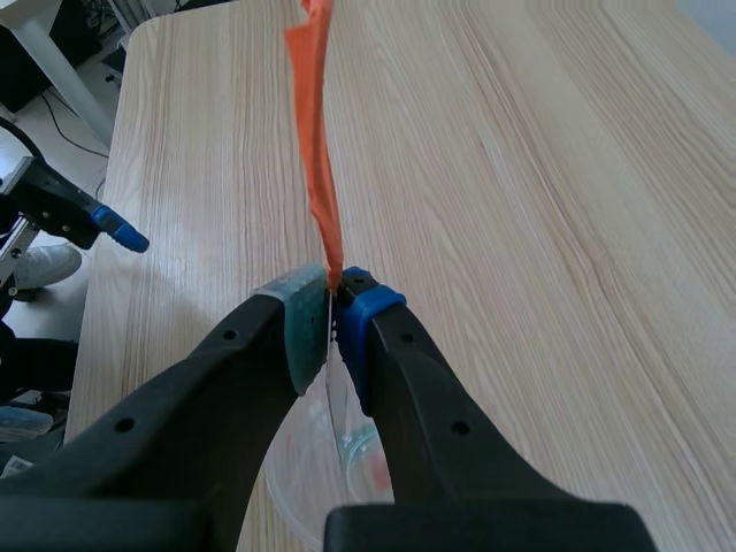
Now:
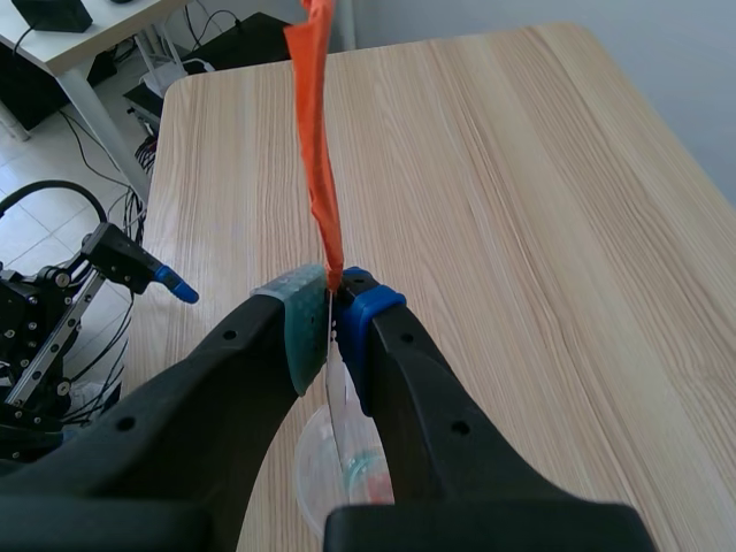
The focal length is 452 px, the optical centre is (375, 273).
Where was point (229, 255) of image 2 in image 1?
[201, 208]
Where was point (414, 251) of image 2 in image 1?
[417, 192]
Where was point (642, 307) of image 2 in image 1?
[693, 244]
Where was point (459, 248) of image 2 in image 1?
[469, 187]
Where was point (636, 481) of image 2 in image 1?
[701, 450]
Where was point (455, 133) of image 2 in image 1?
[460, 61]
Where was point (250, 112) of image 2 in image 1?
[224, 51]
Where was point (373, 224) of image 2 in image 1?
[367, 165]
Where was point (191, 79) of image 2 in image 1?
[158, 21]
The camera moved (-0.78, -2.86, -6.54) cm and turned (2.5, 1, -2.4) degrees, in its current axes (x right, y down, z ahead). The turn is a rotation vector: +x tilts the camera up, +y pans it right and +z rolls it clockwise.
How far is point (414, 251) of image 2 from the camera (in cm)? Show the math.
Match in image 1: (417, 192)
Lens distortion: small
Corrected for the turn = (417, 192) rotated by (-2.5, -1, 2.4) degrees = (412, 214)
Shift in y = 214 - 251 = -37 px
Pixels from centre = 214 - 273 = -59 px
Depth = (focal length · move down - pixels from centre · move ahead) / shift = (452 · (-2.86) - (-59) · (-6.54)) / (-37) = (-1292.72 - 385.86) / (-37) = -1678.58 / (-37) = 45.4 cm
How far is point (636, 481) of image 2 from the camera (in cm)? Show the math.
Match in image 1: (701, 450)
Lens distortion: small
Corrected for the turn = (701, 450) rotated by (-2.5, -1, 2.4) degrees = (687, 484)
Shift in x = 687 - 636 = 51 px
Pixels from centre = 687 - 375 = 312 px
Depth = (focal length · move right - pixels from centre · move ahead) / shift = (452 · (-0.78) - 312 · (-6.54)) / 51 = (-352.56 - (-2040.48)) / 51 = 1687.92 / 51 = 33.1 cm
